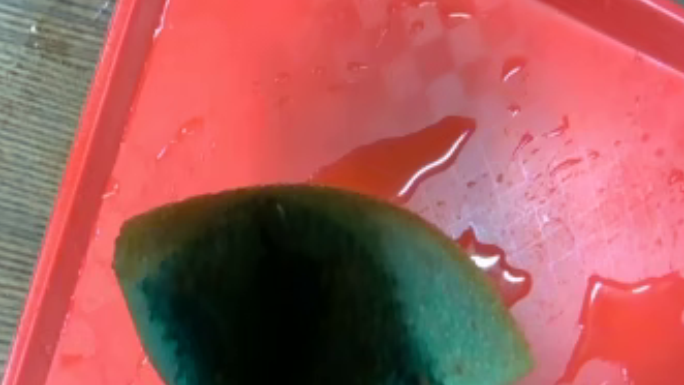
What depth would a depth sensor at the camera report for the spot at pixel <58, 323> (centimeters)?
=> 19.1
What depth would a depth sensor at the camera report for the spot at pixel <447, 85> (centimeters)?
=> 21.6
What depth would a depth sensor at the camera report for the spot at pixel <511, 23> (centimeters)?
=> 21.8
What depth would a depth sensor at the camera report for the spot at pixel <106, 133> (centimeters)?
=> 17.3
